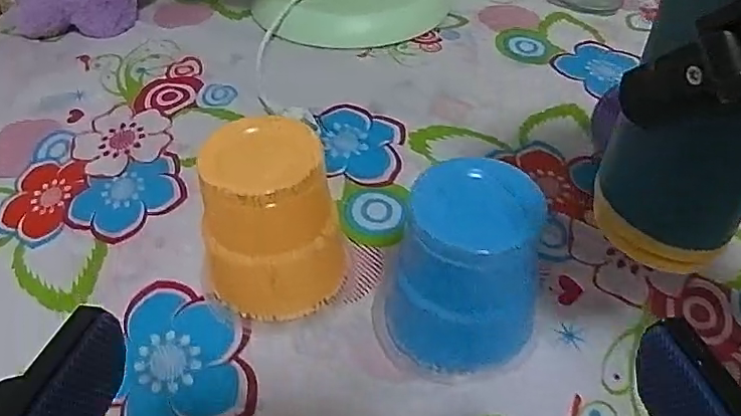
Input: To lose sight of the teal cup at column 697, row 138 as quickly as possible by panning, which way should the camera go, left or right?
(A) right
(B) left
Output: B
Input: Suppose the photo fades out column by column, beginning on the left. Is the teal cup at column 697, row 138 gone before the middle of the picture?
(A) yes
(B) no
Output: B
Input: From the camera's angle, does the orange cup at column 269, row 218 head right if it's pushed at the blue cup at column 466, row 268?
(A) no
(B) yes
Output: B
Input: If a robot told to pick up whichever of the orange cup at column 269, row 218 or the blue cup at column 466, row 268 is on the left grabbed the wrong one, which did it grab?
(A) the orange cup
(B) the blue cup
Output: B
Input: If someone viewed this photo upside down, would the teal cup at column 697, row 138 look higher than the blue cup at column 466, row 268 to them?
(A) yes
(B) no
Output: B
